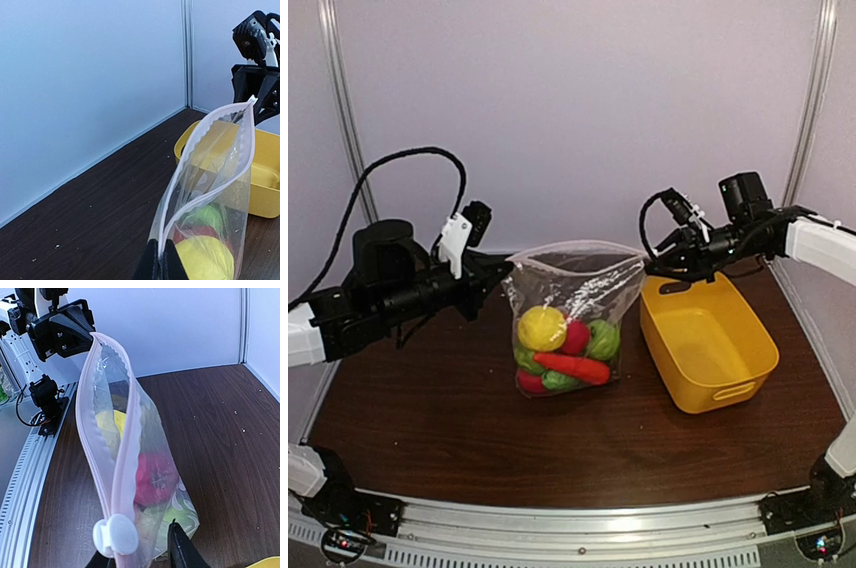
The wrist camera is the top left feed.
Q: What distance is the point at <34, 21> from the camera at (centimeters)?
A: 38.3 centimeters.
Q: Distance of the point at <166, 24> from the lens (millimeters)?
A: 666 millimeters.
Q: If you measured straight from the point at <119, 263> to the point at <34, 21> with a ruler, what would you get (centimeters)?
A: 59.1 centimeters.
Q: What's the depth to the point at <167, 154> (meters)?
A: 0.623 meters.
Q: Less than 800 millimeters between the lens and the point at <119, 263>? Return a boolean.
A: True
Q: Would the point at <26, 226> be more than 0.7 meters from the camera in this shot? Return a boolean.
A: False
